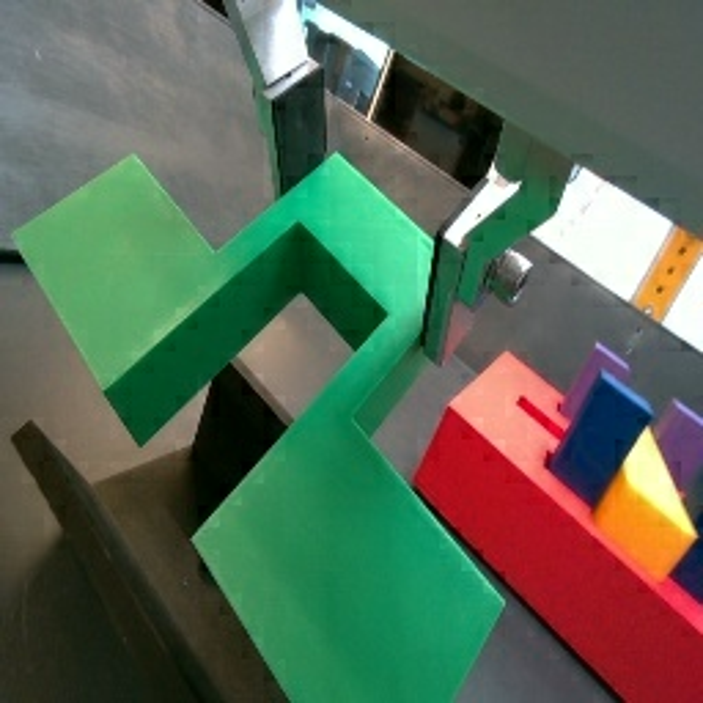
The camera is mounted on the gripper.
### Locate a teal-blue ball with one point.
The camera can't see the teal-blue ball from here.

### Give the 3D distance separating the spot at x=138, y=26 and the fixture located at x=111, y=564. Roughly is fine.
359 millimetres

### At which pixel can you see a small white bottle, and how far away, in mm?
This photo doesn't show any small white bottle.

